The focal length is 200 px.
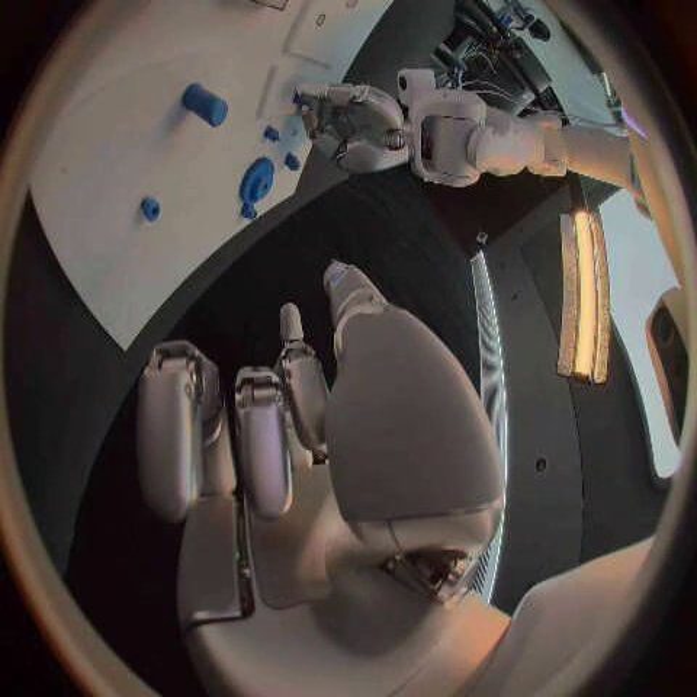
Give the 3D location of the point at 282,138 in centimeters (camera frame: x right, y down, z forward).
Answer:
(-9.1, -24.6, 21.8)

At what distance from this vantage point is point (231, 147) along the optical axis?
15.1cm

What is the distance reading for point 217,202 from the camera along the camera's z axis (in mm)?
192

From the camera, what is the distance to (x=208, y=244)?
0.753 feet

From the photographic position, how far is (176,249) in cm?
17.0

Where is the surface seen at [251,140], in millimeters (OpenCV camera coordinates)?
(-112, -201, 170)

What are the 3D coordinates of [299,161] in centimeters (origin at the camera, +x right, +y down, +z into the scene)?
(-8.8, -29.2, 31.5)

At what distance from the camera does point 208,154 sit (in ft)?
0.426

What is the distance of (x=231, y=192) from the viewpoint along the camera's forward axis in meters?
0.207

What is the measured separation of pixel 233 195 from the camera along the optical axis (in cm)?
21.4

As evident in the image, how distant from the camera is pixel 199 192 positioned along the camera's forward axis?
15.4cm

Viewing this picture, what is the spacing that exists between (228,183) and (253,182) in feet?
0.133

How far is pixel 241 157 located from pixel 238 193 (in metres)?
0.053

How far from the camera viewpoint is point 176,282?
202 mm
